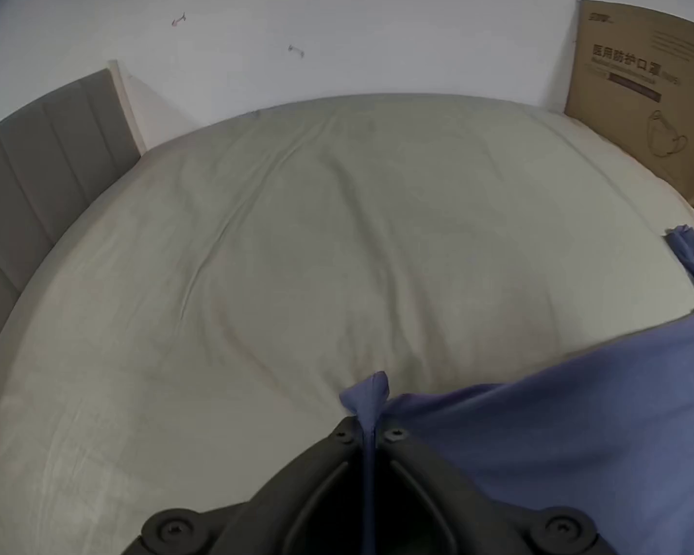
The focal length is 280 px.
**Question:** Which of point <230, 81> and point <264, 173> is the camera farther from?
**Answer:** Point <230, 81>

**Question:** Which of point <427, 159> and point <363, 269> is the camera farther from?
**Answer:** Point <427, 159>

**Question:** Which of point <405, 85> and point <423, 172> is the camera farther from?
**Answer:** Point <405, 85>

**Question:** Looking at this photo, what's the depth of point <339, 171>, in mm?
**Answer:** About 301 mm

